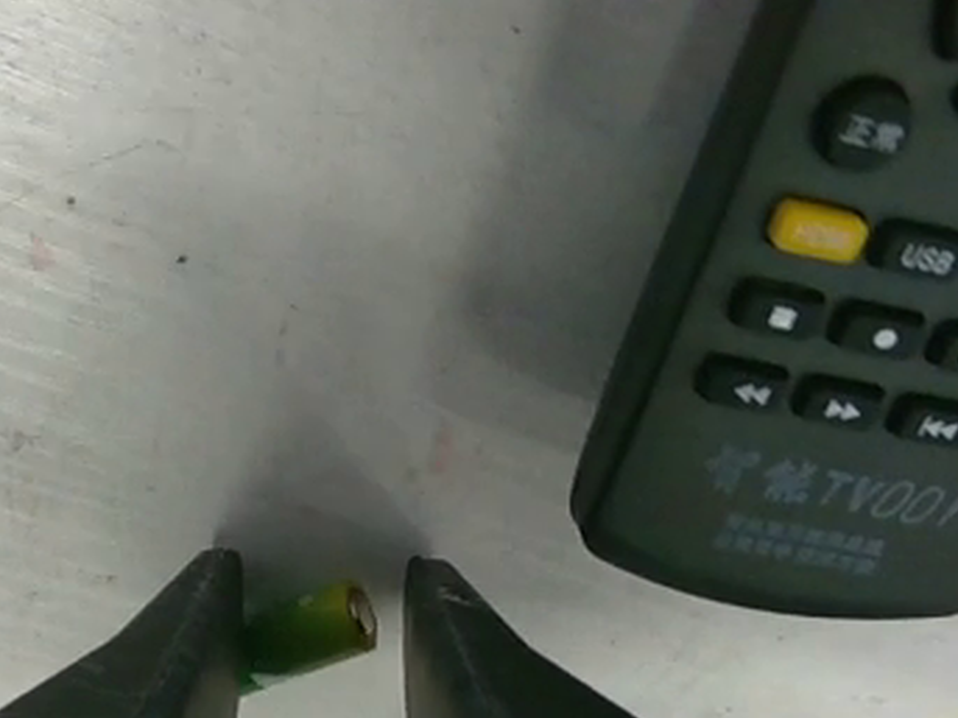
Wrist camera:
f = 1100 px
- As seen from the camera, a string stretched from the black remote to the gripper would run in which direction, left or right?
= left
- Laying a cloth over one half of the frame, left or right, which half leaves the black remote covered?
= right
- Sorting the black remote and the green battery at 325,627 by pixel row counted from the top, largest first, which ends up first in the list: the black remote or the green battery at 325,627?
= the green battery
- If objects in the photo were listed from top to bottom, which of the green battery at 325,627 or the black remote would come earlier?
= the black remote
